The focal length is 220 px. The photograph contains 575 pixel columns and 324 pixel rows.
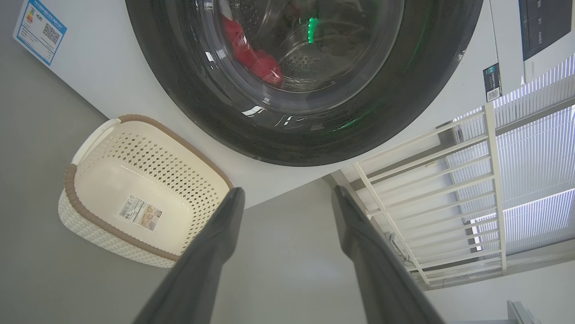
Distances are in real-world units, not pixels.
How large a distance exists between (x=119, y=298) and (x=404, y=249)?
7.670 ft

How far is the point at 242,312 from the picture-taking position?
598mm

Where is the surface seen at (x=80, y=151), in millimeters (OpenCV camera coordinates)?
(-292, -31, 294)

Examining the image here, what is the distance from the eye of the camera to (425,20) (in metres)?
0.289

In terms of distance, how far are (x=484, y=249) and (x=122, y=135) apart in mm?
2864

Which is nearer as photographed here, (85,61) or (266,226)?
(85,61)

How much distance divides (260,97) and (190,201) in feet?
1.102

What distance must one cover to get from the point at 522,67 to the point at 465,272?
2.752 meters

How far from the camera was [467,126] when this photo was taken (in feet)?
4.551

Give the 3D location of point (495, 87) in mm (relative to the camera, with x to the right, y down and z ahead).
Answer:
(357, -150, 361)

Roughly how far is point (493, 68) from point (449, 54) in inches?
4.74

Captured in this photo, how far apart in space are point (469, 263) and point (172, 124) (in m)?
2.932

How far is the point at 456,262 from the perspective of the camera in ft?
7.283

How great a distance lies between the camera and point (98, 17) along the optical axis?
1.112 feet

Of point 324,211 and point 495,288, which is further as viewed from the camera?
point 495,288

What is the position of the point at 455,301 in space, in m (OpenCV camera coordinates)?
(1.857, 1.419, 2.360)

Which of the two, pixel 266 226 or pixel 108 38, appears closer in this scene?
pixel 108 38

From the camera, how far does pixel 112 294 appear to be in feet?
1.257

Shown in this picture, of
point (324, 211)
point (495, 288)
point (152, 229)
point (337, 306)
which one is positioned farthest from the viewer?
point (495, 288)

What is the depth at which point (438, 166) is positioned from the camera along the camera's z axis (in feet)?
5.176

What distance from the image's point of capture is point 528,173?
1.550m

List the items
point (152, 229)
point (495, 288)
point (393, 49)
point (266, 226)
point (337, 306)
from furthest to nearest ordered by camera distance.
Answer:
point (495, 288), point (337, 306), point (266, 226), point (152, 229), point (393, 49)

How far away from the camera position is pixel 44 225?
0.342 meters
